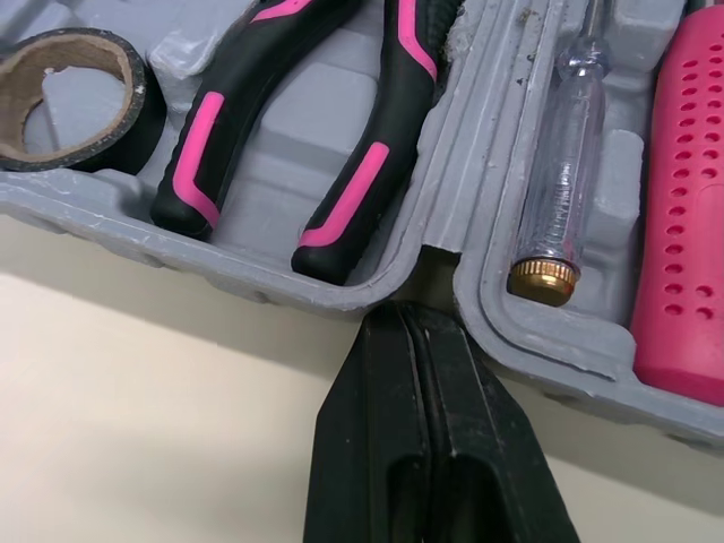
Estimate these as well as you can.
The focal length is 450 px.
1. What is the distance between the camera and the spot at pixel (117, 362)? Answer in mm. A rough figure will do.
Approx. 95 millimeters
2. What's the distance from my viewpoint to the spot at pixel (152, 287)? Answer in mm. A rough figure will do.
Approx. 100 millimeters
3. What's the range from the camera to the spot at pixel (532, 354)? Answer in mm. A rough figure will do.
Approx. 77 millimeters
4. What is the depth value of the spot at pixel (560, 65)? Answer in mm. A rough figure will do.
Approx. 107 millimeters
